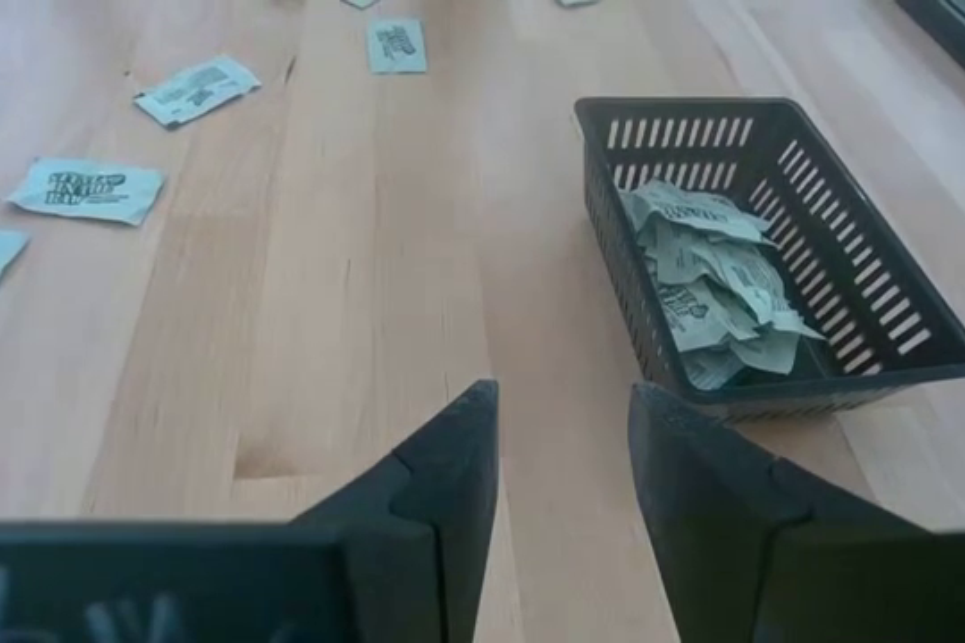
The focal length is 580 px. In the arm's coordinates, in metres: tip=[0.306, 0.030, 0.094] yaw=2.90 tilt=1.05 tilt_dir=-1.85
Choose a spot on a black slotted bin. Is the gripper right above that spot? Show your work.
Black slotted bin: at (738, 149)
Spot straight below the gripper: (519, 578)
Gap right in the picture ≈ 0.108 m
Gap up in the picture ≈ 0.197 m
Picture right, in the arm's axes = (cos(yaw), sin(yaw)) = (cos(2.90), sin(2.90)) = (-0.971, 0.239)
Picture up, in the arm's axes = (-sin(yaw), cos(yaw)) = (-0.239, -0.971)
Move = gap right * picture right + gap up * picture up = 0.108 * (-0.971, 0.239) + 0.197 * (-0.239, -0.971) = (-0.152, -0.165) m
New position = tip + move = (0.306, 0.030) + (-0.152, -0.165) = (0.154, -0.135) m
Distance to move = sqrt((-0.152)^2 + (-0.165)^2) = 0.224 m
Lined up (within 0.02 m)? 0.224 >= 0.02, so no
